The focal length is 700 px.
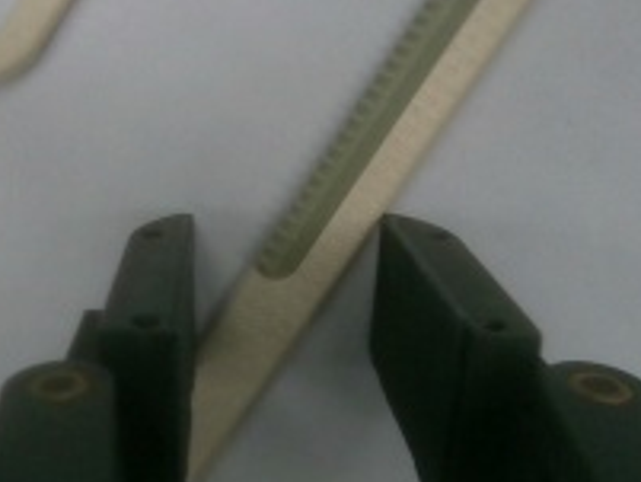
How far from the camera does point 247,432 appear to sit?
0.11 meters

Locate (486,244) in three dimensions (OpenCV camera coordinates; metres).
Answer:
(0.025, 0.000, 0.112)

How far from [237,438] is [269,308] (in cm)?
2.4

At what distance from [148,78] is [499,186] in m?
0.06

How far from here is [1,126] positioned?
0.330 feet

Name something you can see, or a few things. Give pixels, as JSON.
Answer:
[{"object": "hanger", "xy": [438, 20]}]

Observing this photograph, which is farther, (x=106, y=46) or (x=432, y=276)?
(x=106, y=46)

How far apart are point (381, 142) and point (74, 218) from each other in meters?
0.05

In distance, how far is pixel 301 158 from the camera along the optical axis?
10.7cm

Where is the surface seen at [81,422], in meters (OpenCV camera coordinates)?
(-0.020, 0.016, 0.057)

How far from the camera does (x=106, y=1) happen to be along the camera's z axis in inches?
3.95

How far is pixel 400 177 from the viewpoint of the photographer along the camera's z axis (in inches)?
4.25

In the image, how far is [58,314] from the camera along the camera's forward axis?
0.314 feet

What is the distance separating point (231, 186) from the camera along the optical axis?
4.18 inches

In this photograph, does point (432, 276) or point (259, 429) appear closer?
point (432, 276)

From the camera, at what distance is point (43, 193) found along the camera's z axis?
10.3 centimetres

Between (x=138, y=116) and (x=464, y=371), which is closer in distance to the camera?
(x=464, y=371)

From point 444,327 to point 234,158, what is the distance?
0.04 meters
